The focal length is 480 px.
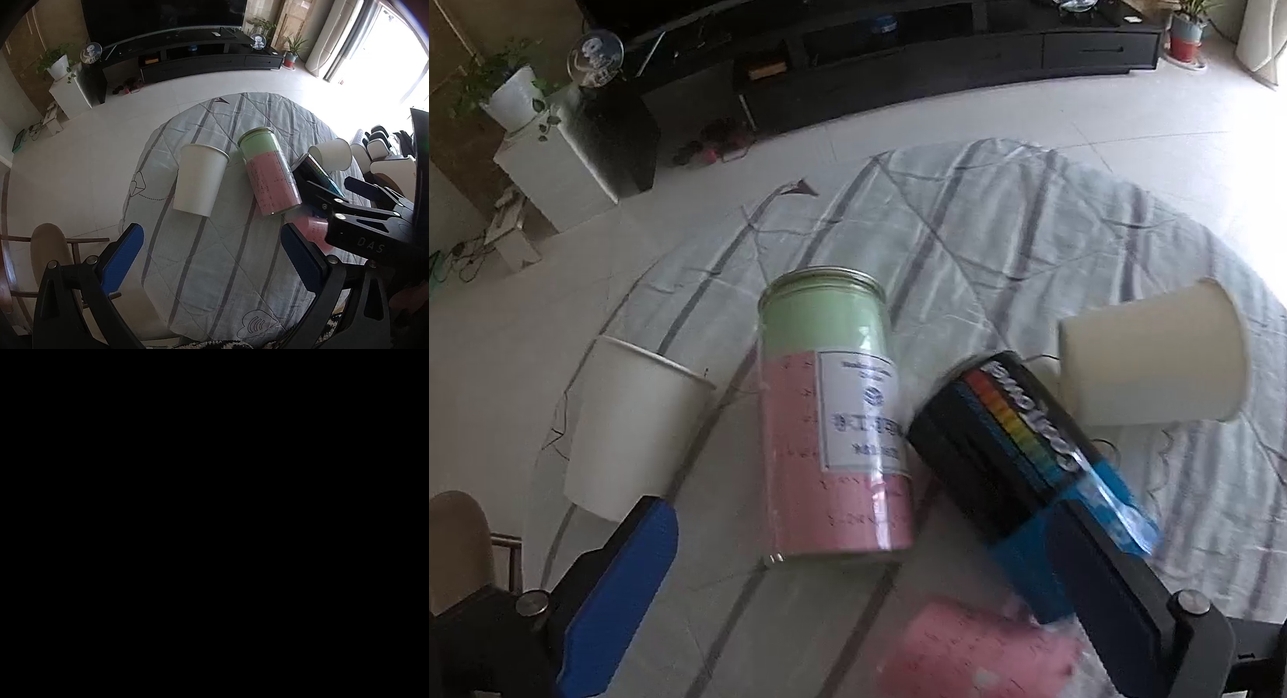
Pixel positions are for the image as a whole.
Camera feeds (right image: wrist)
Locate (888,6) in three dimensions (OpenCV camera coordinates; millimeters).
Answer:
(91, -1032, 1177)

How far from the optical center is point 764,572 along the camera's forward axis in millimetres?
224

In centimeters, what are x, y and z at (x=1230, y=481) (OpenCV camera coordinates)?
(20.2, 6.8, 19.4)

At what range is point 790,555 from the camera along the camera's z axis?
0.172 meters

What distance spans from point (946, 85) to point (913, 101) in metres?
0.130

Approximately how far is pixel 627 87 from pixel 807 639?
157.4 centimetres

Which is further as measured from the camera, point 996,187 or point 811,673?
point 996,187

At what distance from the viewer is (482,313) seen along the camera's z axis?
58.88 inches

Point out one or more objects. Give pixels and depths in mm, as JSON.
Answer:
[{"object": "pink cup", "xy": [978, 673], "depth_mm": 141}, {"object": "white paper cup", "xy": [1157, 361], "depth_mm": 192}]

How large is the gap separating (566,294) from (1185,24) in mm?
2666

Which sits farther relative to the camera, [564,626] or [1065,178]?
[1065,178]

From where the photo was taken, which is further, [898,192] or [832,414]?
[898,192]

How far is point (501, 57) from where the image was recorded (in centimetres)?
99.5

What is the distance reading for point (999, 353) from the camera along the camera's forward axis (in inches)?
7.81

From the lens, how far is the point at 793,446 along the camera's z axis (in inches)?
7.47

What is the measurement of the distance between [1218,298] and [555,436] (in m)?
0.408

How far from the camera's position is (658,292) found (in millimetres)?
322

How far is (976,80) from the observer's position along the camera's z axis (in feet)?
4.723
